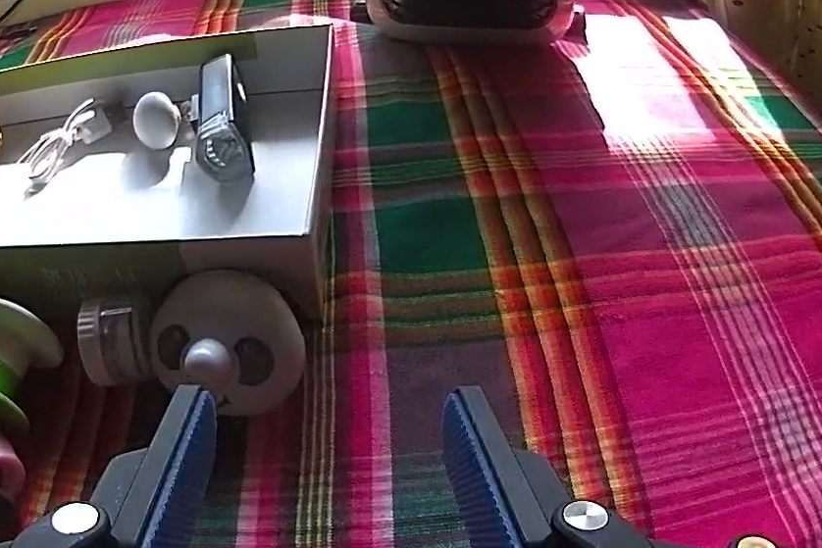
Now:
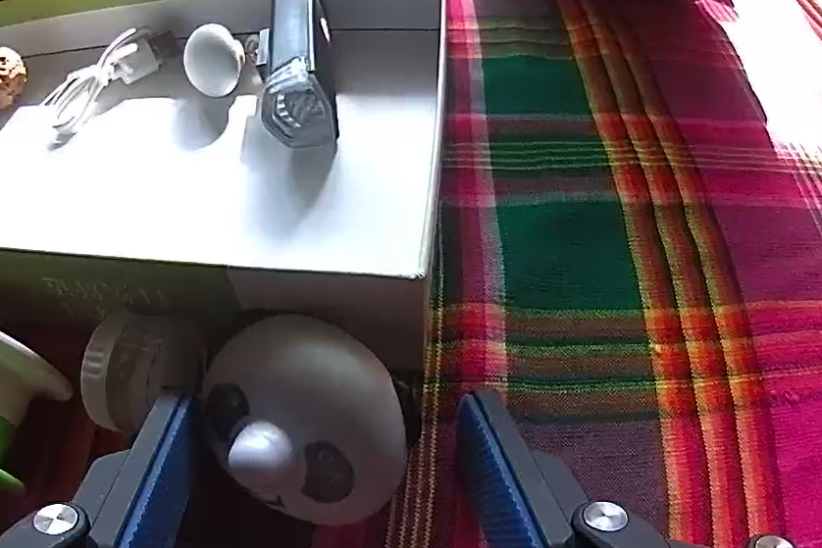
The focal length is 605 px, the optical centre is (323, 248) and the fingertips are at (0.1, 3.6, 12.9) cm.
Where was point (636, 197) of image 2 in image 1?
[484, 193]
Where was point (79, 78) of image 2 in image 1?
[49, 139]
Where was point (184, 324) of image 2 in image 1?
[144, 298]
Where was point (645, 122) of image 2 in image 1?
[496, 140]
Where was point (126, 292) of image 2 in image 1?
[104, 275]
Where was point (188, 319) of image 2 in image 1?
[147, 292]
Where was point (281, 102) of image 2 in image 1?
[209, 146]
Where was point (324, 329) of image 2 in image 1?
[242, 277]
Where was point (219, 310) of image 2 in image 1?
[169, 276]
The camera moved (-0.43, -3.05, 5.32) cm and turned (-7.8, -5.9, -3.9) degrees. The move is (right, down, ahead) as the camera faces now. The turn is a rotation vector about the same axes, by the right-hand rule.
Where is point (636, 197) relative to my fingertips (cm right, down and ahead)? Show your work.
Match in image 1: (484, 193)
Lens distortion: noticeable, but triangulation still works here
Without the rotation = (484, 193) rotated by (7.8, 5.9, 3.9) degrees = (564, 119)
Shift in y = 119 − 197 = -78 px
Pixels from centre = 119 − 248 = -129 px
Depth = (focal length × move down − pixels from centre × move ahead) ÷ shift = (605 × (-3.05) − (-129) × 5.32) ÷ (-78) = (-1845.25 − (-686.28)) ÷ (-78) = -1158.97 ÷ (-78) = 14.9 cm
Right of the camera ≈ 8.5 cm
Down from the camera ≈ -1.4 cm
From the fingertips = (right, down, depth) − fingertips = (8.5, -1.4, 14.9) − (0.1, 3.6, 12.9) = (8.4, -5.0, 2.0) cm
Between the fingers? no
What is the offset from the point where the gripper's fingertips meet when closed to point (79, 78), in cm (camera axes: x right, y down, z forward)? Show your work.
Match in image 1: (49, 139)
Lens distortion: too large to triangulate
Depth ≈ 21.0 cm
Right of the camera ≈ -9.2 cm
Down from the camera ≈ -6.4 cm
From the fingertips = (right, down, depth) − fingertips = (-9.2, -6.4, 21.0) − (0.1, 3.6, 12.9) = (-9.3, -10.0, 8.1) cm
Between the fingers? no
